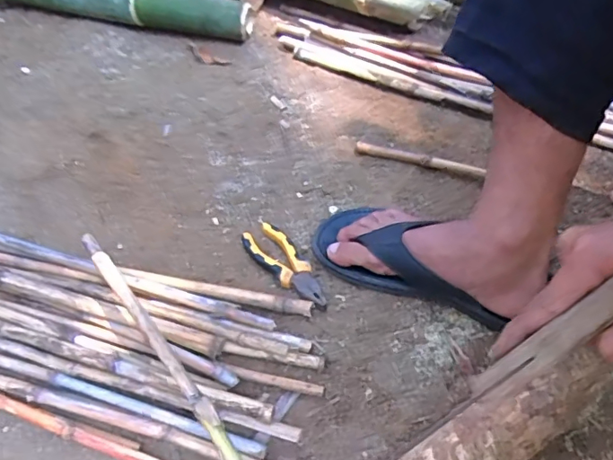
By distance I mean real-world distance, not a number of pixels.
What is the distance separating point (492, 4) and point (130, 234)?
51.2cm

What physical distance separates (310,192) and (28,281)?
370 mm

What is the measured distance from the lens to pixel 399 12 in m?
0.830

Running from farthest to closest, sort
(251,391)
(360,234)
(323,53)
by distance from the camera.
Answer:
(323,53) → (360,234) → (251,391)

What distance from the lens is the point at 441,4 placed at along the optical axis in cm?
84.2

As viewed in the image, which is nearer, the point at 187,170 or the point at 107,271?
the point at 107,271

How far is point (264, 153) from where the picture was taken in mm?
766

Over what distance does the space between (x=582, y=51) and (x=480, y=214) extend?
16.9 centimetres

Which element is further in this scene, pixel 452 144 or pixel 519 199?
pixel 452 144

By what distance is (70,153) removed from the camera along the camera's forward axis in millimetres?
763

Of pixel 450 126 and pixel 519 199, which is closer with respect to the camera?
pixel 519 199

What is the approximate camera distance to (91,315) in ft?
1.899

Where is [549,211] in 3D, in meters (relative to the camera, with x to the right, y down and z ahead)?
(0.230, -0.018, 0.489)

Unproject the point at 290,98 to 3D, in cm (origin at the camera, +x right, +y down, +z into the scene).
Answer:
(-2.6, -20.9, 82.0)

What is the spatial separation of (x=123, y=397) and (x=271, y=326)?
16.5cm

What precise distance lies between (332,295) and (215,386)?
0.167 m

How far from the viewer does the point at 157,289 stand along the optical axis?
59.2cm

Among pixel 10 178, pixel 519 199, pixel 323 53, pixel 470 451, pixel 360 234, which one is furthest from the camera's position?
pixel 323 53

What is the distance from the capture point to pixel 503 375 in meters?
0.321

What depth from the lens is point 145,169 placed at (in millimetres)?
749

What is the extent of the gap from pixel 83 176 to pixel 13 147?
132 mm

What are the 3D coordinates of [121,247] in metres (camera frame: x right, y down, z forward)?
(-0.244, 0.023, 0.685)

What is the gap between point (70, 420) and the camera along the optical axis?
0.518 m
